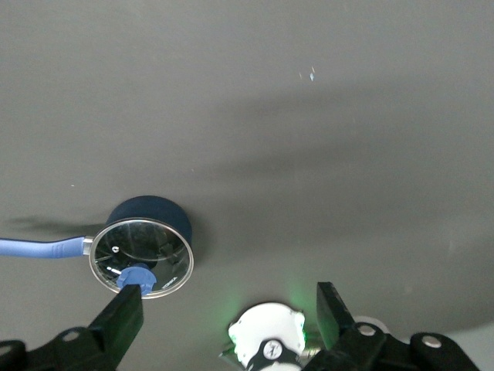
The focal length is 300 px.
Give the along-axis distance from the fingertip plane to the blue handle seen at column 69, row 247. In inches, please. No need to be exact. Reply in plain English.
Depth-wise, along the approach, the blue handle seen at column 69, row 247 lies in front of the fingers by 13 in.
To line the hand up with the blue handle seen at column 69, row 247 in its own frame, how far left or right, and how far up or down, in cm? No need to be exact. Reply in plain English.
The in-plane displacement from the gripper axis to the blue handle seen at column 69, row 247 amounts to 29 cm left and 7 cm down.
